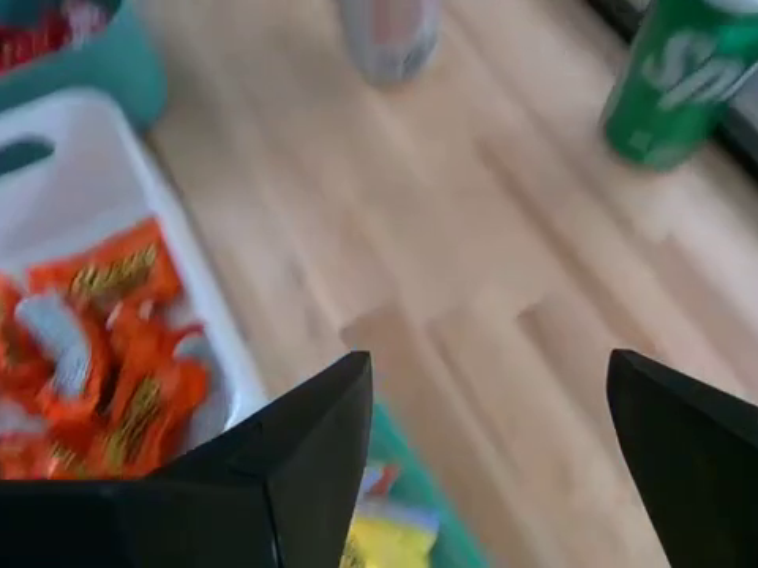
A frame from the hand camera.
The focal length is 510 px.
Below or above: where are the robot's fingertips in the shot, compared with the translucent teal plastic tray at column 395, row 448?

Above.

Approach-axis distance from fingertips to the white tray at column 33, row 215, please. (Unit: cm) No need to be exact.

18 cm.

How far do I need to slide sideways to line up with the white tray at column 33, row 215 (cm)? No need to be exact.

Left 24 cm.

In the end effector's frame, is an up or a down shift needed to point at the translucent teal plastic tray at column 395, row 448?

Down.

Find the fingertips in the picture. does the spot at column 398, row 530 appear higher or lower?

Lower.

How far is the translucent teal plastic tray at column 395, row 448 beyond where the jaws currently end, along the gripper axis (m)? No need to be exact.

0.12 m.

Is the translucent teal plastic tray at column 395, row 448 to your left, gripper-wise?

Yes.

